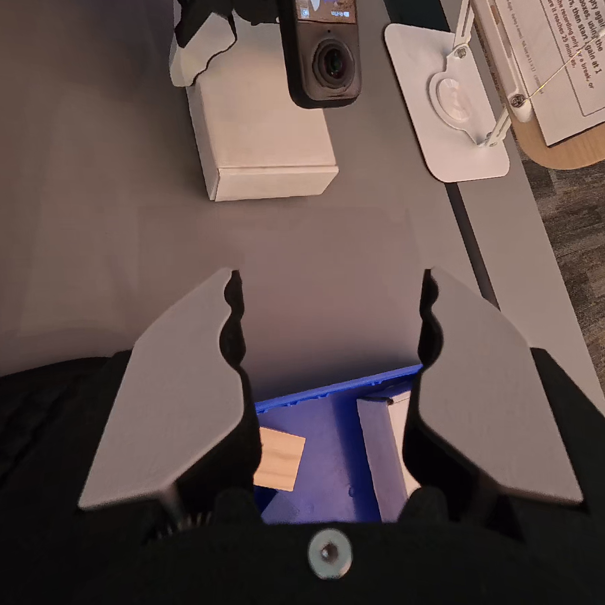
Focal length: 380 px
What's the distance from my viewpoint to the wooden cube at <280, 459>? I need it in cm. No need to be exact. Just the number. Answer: 29
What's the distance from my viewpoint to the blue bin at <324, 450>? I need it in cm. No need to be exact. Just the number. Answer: 34
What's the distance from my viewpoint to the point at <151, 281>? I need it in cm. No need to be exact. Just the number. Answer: 32
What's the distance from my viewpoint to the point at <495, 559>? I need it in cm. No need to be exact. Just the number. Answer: 5
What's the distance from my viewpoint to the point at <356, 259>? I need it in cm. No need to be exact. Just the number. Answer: 40
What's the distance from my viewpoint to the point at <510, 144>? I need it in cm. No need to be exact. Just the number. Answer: 54
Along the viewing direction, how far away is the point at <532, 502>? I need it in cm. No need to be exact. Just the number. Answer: 6
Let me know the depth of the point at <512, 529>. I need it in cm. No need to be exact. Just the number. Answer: 6
